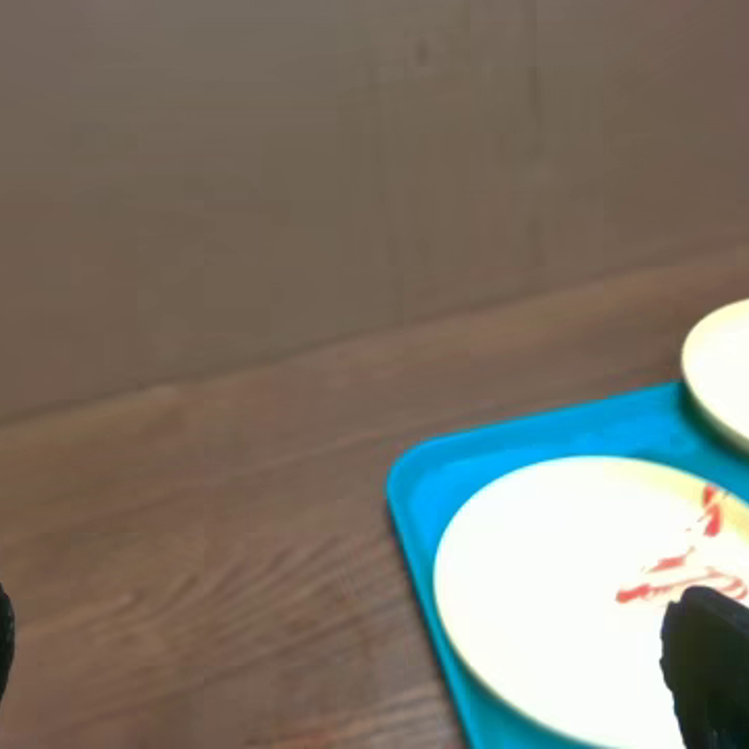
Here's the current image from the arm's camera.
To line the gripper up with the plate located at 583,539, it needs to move 14cm to the right.
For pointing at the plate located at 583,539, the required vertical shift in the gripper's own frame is down.
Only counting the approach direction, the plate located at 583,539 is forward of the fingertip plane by 25cm.
